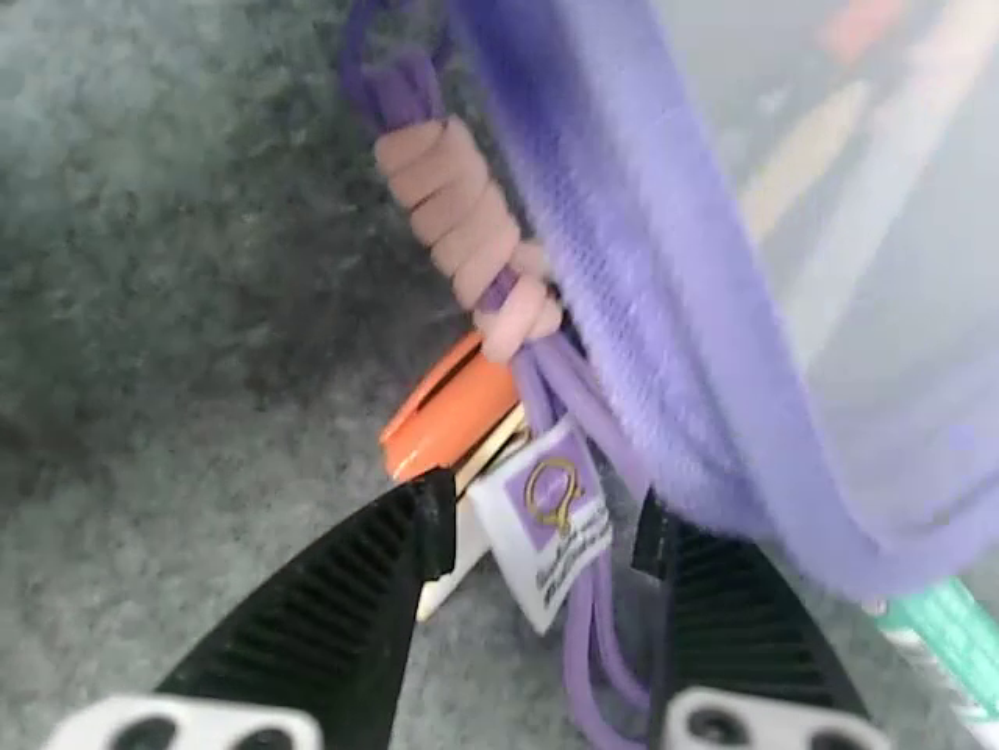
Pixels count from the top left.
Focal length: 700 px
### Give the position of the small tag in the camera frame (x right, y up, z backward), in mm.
(6, -26, -130)

